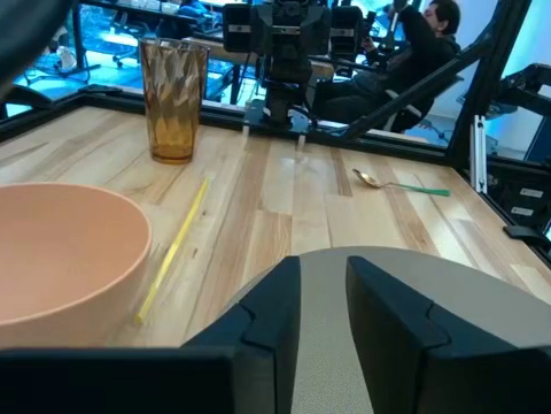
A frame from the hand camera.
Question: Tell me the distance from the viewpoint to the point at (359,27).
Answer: ~539mm

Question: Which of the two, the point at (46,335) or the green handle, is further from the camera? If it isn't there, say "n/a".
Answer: The green handle

